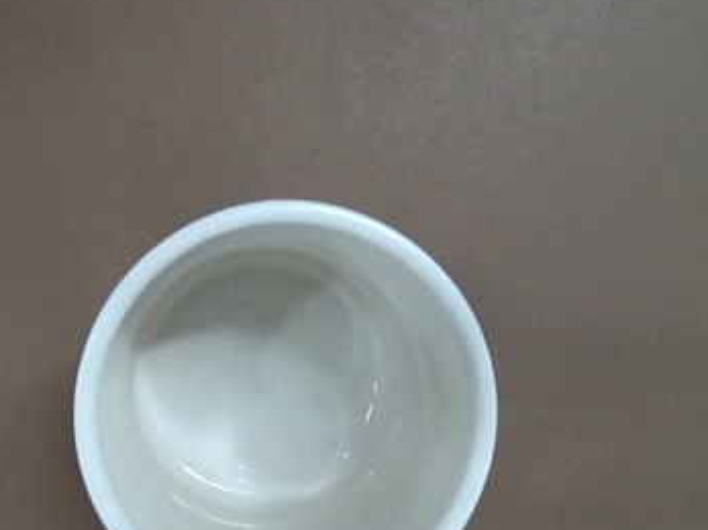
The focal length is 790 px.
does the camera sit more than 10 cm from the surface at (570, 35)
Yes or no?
yes

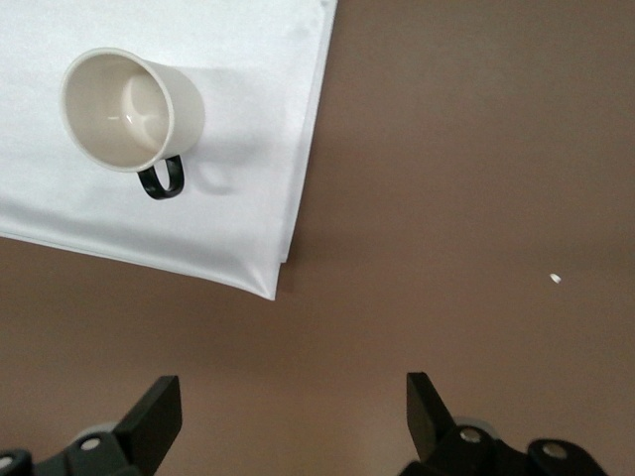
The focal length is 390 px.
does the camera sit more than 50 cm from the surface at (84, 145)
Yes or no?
no

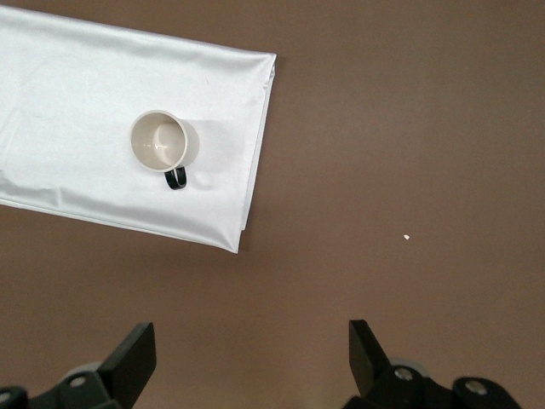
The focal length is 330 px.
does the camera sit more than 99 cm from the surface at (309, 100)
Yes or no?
no

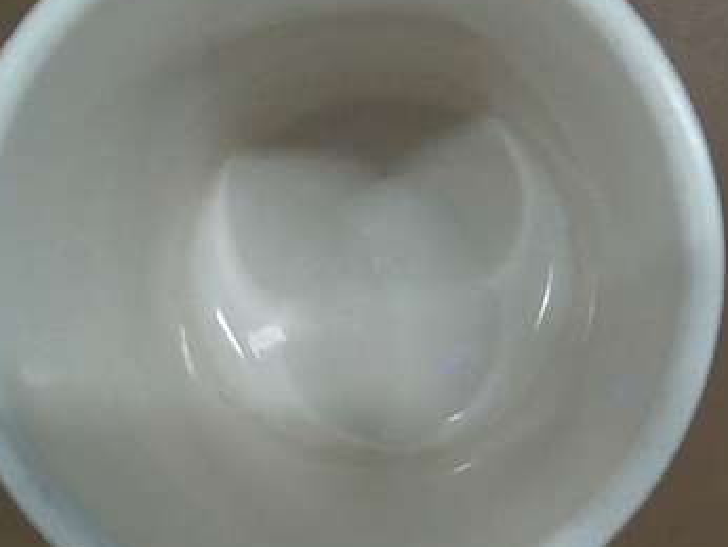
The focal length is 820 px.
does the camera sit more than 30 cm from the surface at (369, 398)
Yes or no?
no

